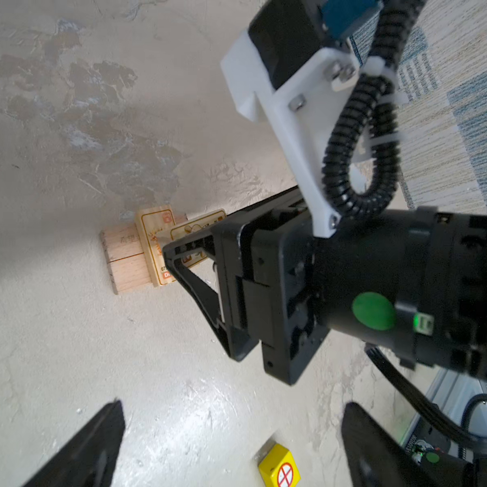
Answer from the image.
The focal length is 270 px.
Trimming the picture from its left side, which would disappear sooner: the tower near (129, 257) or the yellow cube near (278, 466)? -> the tower
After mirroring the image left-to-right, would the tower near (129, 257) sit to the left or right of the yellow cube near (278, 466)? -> right
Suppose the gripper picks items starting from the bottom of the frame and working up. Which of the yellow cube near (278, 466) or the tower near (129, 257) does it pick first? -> the yellow cube
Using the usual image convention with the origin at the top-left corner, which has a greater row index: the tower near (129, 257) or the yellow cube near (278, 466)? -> the yellow cube
